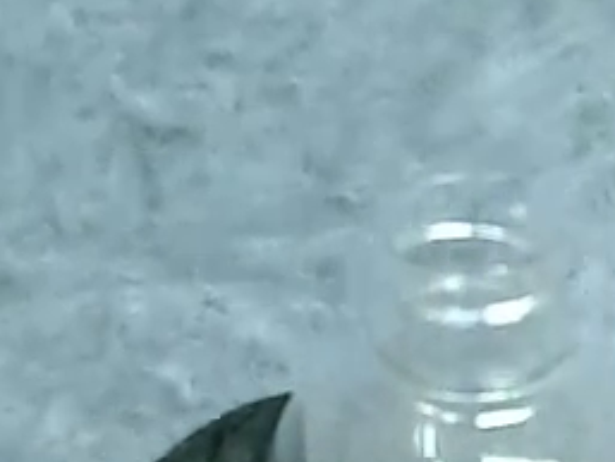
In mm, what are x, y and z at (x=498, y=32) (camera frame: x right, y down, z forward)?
(23, -25, 131)

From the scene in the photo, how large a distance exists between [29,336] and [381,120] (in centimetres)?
5.3

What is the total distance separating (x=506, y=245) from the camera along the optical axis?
13.6 cm

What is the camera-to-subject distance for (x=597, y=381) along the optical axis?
13.6 cm

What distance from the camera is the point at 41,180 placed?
141mm

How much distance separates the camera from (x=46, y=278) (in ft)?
0.472

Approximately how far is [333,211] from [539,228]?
26mm

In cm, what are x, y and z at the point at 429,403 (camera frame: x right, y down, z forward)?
(1.6, 2.2, 13.8)

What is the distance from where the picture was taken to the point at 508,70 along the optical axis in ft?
0.432

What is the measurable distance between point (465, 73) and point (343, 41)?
0.051 feet

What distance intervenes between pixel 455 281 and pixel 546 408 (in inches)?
0.80

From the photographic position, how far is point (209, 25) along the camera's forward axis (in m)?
0.134

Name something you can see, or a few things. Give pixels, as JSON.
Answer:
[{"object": "clear bottle", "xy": [470, 286]}]

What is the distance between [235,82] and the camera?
136mm

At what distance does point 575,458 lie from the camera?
137mm
